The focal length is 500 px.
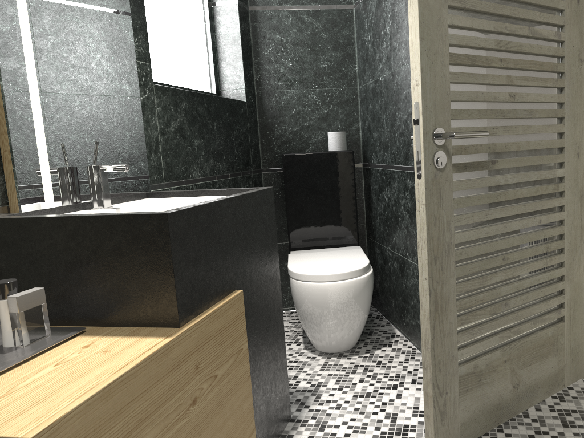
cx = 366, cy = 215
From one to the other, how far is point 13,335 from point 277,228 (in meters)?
4.20

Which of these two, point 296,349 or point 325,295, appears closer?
point 325,295

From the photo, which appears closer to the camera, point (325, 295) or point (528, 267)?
point (528, 267)

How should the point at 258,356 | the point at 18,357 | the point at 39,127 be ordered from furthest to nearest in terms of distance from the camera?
the point at 258,356 > the point at 39,127 > the point at 18,357

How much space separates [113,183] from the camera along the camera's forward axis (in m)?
1.98

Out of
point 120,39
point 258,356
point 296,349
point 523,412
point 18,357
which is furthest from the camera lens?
point 296,349

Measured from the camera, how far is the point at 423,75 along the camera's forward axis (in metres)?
1.70

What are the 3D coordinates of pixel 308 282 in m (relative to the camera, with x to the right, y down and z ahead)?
(-0.31, 0.36, 2.69)

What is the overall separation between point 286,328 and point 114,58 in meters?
2.03

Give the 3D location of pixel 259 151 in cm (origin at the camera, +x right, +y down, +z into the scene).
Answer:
(-77, -45, 357)

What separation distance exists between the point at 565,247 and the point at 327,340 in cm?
139

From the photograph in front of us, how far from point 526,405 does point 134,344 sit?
169 centimetres

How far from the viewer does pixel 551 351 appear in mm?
2304

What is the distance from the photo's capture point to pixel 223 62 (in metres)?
3.36

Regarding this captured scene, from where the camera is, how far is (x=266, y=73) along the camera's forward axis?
3.52 metres

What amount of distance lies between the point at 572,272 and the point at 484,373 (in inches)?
27.5

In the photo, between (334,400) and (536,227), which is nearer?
(536,227)

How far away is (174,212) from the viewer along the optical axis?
4.51ft

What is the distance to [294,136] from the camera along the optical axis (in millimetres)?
3606

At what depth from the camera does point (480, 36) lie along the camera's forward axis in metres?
1.89

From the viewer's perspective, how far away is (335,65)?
141 inches

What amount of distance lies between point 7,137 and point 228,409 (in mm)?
1089

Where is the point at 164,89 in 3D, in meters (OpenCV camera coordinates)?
(-0.98, -0.61, 2.42)
